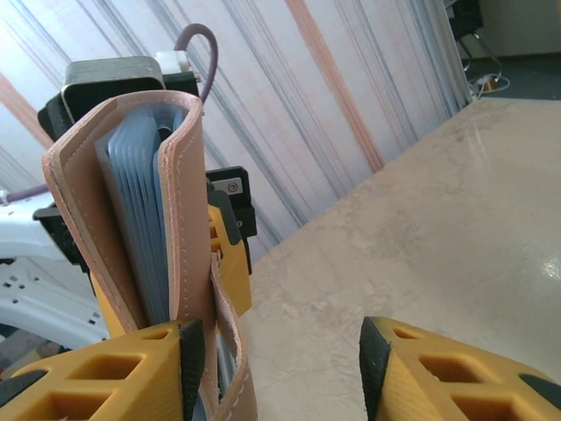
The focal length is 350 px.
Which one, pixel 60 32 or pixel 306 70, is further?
pixel 306 70

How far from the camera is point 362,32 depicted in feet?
2.33

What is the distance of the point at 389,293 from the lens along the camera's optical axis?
1.607ft

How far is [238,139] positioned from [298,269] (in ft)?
0.96

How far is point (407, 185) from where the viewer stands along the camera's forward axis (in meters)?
0.67

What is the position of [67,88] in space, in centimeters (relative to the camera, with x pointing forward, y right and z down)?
(14.2, -8.7, -5.0)

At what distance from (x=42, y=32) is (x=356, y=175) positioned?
664 millimetres

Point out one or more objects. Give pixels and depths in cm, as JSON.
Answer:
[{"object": "card holder", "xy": [131, 193], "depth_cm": 7.6}]

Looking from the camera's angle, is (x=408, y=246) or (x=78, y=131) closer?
(x=78, y=131)

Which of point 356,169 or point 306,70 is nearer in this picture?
point 306,70

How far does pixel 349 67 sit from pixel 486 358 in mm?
745

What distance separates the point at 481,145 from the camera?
2.086 ft

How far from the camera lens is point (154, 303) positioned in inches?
3.53

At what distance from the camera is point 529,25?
220.5cm

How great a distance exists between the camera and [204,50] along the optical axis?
0.64 m

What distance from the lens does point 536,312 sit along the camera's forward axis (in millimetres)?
365

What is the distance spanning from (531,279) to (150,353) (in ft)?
1.50

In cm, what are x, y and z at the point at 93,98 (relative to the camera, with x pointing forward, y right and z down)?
(14.8, -8.0, -4.7)
